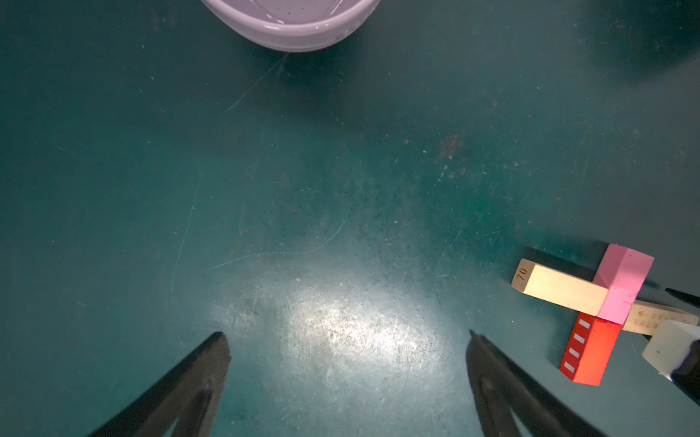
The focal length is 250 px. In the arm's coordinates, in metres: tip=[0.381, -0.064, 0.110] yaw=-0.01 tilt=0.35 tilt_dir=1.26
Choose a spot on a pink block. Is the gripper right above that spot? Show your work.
Pink block: pixel (625, 264)
Going straight down, the gripper lands at: (334, 265)
Gap right in the picture ≈ 0.237 m
Gap up in the picture ≈ -0.004 m
Picture right, in the arm's axes = (cos(yaw), sin(yaw)) = (cos(-0.01), sin(-0.01)) = (1.000, -0.010)
Picture up, in the arm's axes = (-sin(yaw), cos(yaw)) = (0.010, 1.000)
Move = gap right × picture right + gap up × picture up = 0.237 × (1.000, -0.010) + (-0.004) × (0.010, 1.000) = (0.237, -0.006) m
New position = tip + move = (0.381, -0.064) + (0.237, -0.006) = (0.618, -0.070) m
Length of the move = √(0.237² + (-0.006)²) = 0.237 m
Lined up (within 0.02 m)? 0.237 ≥ 0.02, so no
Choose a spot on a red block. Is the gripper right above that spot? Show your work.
Red block: pixel (594, 335)
Going straight down, the gripper lands at: (334, 265)
Gap right in the picture ≈ 0.219 m
Gap up in the picture ≈ -0.062 m
Picture right, in the arm's axes = (cos(yaw), sin(yaw)) = (cos(-0.01), sin(-0.01)) = (1.000, -0.010)
Picture up, in the arm's axes = (-sin(yaw), cos(yaw)) = (0.010, 1.000)
Move = gap right × picture right + gap up × picture up = 0.219 × (1.000, -0.010) + (-0.062) × (0.010, 1.000) = (0.218, -0.064) m
New position = tip + move = (0.381, -0.064) + (0.218, -0.064) = (0.599, -0.128) m
Length of the move = √(0.218² + (-0.064)²) = 0.227 m
Lined up (within 0.02 m)? 0.227 ≥ 0.02, so no
